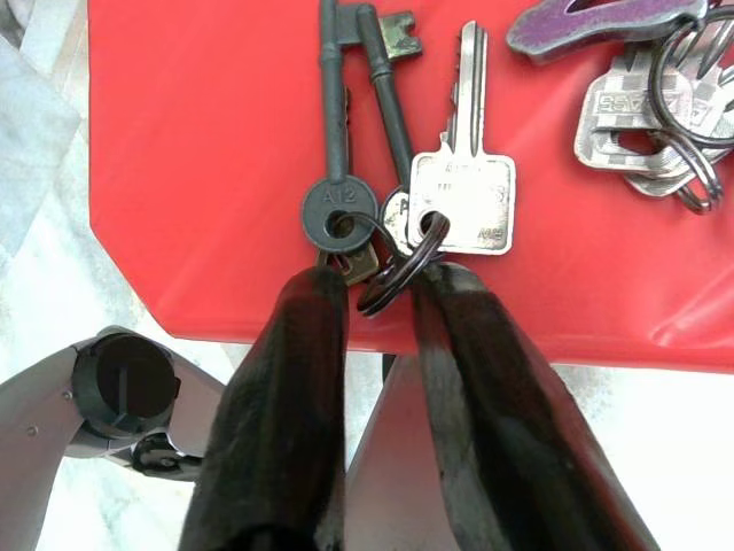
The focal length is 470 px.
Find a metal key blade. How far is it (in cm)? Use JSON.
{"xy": [467, 125], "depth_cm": 10.0}
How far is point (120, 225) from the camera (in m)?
0.140
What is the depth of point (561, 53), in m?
0.094
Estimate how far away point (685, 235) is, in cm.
9.3
